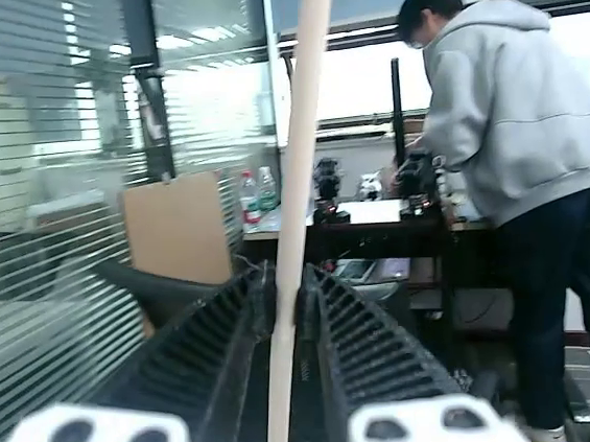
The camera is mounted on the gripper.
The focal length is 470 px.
the point at <442, 59> depth value: 119 cm
larger camera distance the point at <399, 397> or the point at <345, 50>: The point at <345, 50>
the point at <522, 257> depth estimate: 122 cm
the point at <487, 222> z distance from camera: 136 cm
